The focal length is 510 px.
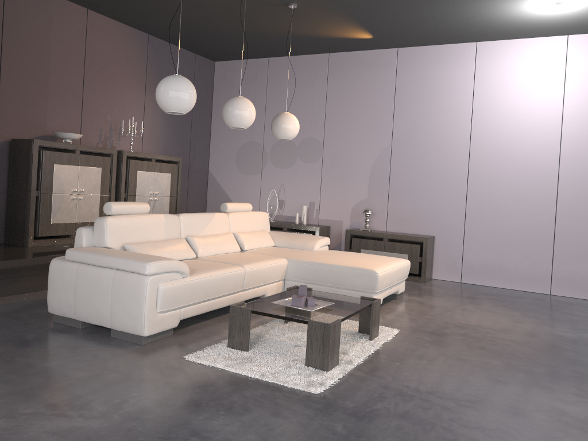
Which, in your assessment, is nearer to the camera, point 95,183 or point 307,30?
point 95,183

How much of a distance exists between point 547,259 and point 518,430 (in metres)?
4.07

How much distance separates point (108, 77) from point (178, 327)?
386cm

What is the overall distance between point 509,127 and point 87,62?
16.7 feet

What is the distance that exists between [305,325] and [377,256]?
5.12ft

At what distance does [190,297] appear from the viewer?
3.51 meters

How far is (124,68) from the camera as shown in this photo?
6.52 meters

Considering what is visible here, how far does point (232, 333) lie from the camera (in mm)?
3205

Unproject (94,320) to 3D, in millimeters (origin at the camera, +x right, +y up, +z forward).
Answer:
(-1319, -828, 3362)

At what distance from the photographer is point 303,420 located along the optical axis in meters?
2.30

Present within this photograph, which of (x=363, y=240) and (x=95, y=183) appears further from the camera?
(x=363, y=240)

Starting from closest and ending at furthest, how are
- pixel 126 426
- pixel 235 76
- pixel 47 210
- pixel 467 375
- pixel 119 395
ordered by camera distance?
1. pixel 126 426
2. pixel 119 395
3. pixel 467 375
4. pixel 47 210
5. pixel 235 76

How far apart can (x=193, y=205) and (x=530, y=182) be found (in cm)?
476

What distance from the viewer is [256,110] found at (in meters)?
7.78

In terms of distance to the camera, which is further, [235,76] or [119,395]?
[235,76]

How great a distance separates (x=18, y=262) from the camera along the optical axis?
431 centimetres

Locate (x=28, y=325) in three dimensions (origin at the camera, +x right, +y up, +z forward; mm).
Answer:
(-1804, -888, 3462)

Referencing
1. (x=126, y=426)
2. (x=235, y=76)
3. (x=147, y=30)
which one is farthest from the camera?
(x=235, y=76)

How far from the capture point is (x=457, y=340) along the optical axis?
376 centimetres

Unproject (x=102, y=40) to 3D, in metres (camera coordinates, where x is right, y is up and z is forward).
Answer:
(-2.33, 1.88, 6.18)

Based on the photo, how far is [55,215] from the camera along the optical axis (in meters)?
5.28

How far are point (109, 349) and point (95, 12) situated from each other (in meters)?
4.49

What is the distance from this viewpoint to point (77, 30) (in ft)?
19.2
